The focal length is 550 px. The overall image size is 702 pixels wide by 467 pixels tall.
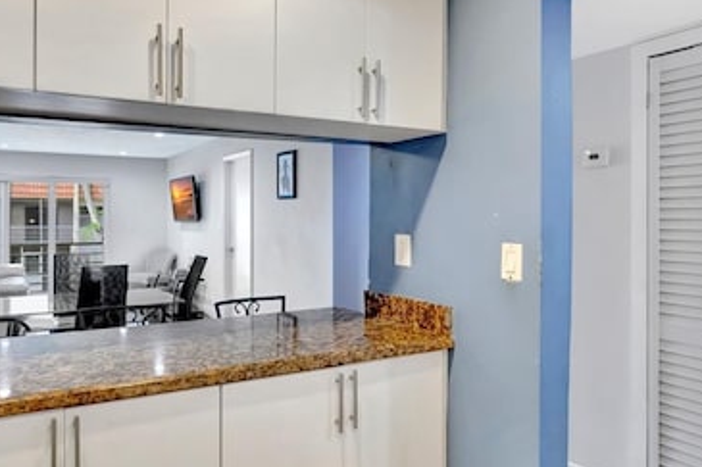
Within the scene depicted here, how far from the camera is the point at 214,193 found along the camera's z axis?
709 centimetres

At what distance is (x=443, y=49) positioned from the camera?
2.06 metres

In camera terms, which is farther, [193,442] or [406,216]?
[406,216]

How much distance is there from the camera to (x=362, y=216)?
3753 mm

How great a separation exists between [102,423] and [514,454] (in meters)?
1.27

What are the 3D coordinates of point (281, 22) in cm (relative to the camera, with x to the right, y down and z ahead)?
(-22, -64, 167)

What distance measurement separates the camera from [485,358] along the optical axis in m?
1.93

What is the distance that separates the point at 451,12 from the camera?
2.07m

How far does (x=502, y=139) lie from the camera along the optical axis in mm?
1905

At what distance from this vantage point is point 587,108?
290 centimetres

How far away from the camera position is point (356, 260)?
148 inches

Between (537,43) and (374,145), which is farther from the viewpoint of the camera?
(374,145)

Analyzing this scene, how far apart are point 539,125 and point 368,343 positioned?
0.86 meters

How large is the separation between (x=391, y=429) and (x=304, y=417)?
1.18 ft

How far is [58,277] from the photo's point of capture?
17.6 feet

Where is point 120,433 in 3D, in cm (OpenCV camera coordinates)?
(-57, 49, 128)

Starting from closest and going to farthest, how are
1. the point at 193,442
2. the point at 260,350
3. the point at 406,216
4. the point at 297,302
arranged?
the point at 193,442
the point at 260,350
the point at 406,216
the point at 297,302

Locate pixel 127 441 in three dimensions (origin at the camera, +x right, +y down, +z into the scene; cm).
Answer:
(-56, 52, 130)

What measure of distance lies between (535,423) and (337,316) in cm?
86

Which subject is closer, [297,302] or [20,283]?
[297,302]

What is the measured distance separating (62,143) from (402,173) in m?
6.19

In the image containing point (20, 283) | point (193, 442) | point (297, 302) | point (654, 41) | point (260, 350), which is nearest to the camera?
point (193, 442)

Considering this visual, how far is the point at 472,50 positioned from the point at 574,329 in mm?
1607
